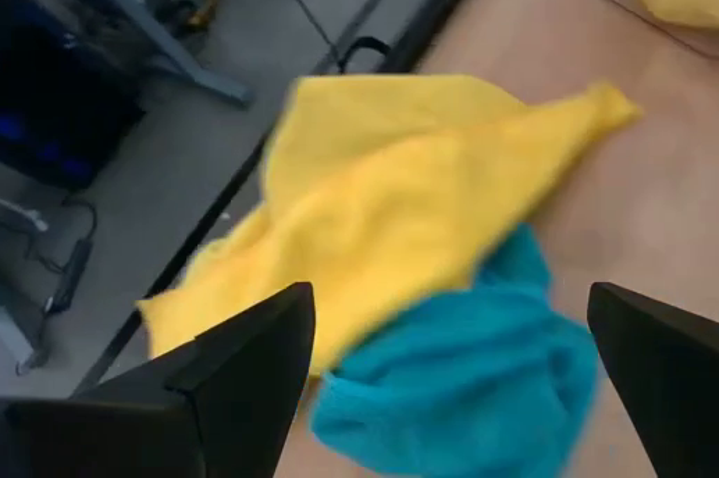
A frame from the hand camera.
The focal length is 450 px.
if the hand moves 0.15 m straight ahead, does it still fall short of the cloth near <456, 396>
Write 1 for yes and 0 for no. 0
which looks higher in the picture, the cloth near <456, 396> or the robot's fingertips the robot's fingertips
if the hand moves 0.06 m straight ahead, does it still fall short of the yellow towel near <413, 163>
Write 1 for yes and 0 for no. 1
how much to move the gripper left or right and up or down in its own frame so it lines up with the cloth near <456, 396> right by 0.009 m, down by 0.077 m
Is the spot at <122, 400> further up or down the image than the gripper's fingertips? down
